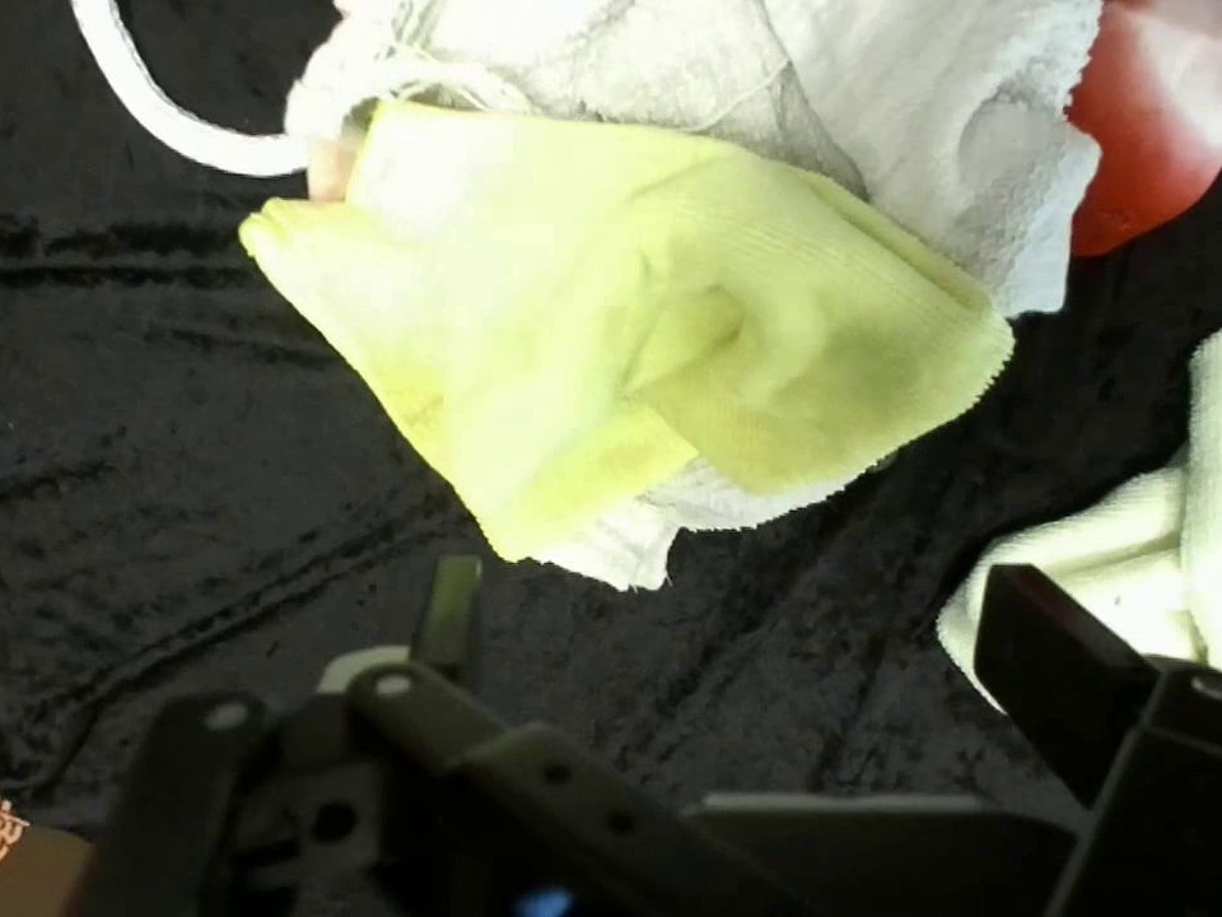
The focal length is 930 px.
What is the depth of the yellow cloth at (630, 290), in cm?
24.3
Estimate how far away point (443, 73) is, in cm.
24.7
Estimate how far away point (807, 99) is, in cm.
22.0
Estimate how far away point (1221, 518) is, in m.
0.31
